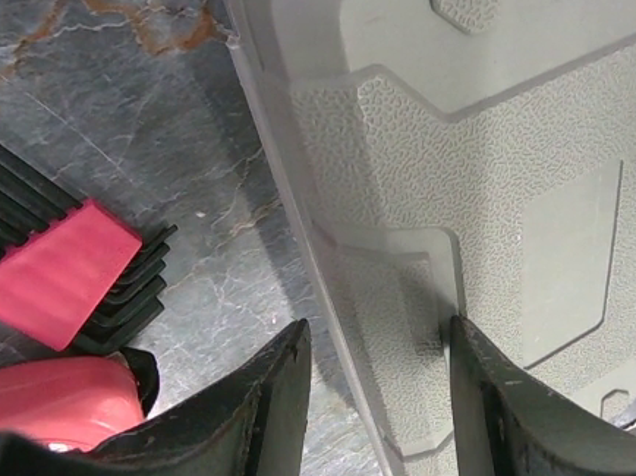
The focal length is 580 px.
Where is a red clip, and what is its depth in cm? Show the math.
Position in the image: (47, 265)
Opposite edges: (5, 324), (95, 203)
Size in the image = sqrt((95 - 5)**2 + (324 - 203)**2) = 151 px
Real size ~ 3.5 cm
Distance = focal length * real size / size in the image = 580 * 3.5 / 151 = 13.4 cm
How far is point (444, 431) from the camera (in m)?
0.174
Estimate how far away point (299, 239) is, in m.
0.130
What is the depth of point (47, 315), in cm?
13.5
